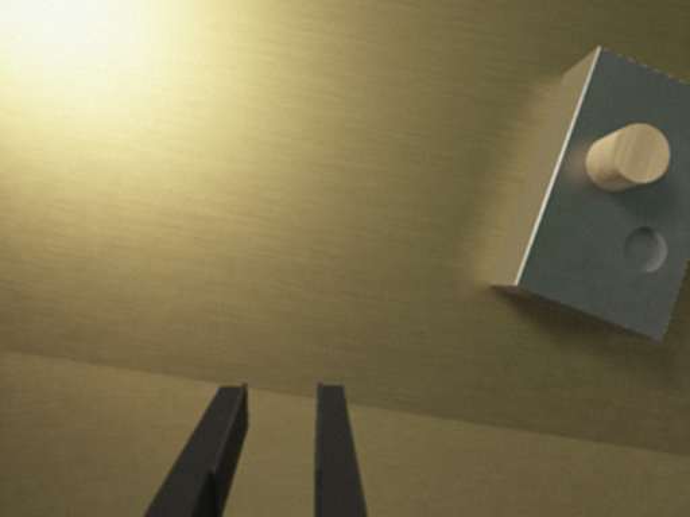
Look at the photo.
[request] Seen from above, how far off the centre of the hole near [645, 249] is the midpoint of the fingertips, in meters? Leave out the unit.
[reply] 0.150
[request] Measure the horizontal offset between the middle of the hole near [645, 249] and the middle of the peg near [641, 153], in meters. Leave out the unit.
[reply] 0.038
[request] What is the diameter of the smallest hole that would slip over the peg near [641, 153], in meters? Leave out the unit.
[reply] 0.023
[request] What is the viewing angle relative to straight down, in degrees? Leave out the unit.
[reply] 5
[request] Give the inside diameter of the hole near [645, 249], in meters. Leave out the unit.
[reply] 0.019
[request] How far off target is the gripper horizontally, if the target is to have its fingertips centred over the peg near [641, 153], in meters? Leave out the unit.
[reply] 0.152
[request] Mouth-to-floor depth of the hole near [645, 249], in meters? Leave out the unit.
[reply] 0.004
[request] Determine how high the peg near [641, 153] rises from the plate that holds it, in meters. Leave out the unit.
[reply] 0.018
